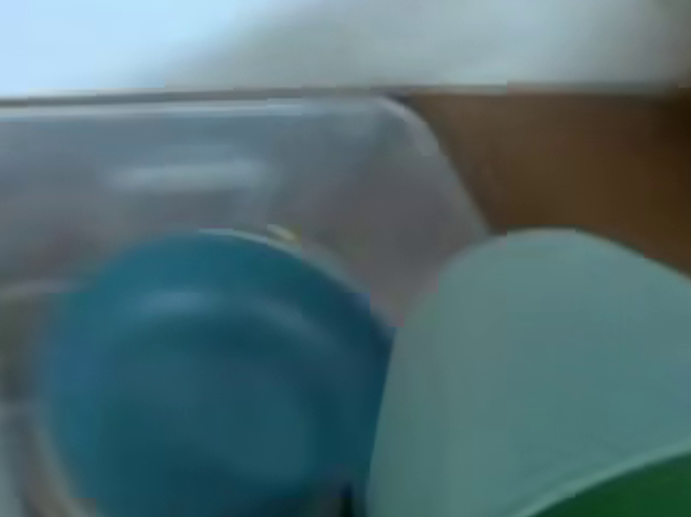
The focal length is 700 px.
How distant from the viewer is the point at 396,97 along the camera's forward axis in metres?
0.674

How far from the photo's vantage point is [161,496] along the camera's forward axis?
1.104 ft

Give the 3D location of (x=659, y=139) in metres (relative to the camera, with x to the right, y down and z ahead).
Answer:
(0.376, -0.142, 0.816)

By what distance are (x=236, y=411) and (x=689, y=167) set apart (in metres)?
0.653

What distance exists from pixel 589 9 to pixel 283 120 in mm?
343

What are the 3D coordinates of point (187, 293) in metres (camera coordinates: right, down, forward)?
(-0.092, 0.021, 0.409)

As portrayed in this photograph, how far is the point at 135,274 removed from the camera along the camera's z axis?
1.240ft

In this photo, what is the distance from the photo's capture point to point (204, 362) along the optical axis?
0.403 m

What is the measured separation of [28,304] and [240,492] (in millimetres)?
173

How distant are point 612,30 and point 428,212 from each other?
1.083 ft

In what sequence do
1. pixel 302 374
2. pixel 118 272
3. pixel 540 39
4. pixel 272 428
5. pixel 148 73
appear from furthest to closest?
pixel 540 39
pixel 148 73
pixel 302 374
pixel 272 428
pixel 118 272

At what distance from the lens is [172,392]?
1.257 ft

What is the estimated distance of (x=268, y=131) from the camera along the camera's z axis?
1.864ft

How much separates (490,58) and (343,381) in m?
0.408

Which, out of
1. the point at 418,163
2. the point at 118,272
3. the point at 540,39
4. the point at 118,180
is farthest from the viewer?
the point at 540,39

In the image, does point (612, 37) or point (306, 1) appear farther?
point (612, 37)

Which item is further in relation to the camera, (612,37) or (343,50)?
(612,37)

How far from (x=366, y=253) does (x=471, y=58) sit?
256 mm

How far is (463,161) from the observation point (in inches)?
25.56

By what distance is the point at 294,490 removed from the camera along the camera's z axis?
0.371 metres

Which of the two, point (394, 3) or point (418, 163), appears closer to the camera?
point (394, 3)

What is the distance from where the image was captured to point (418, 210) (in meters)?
0.594

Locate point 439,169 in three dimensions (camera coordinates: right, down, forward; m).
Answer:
(0.086, -0.081, 0.631)
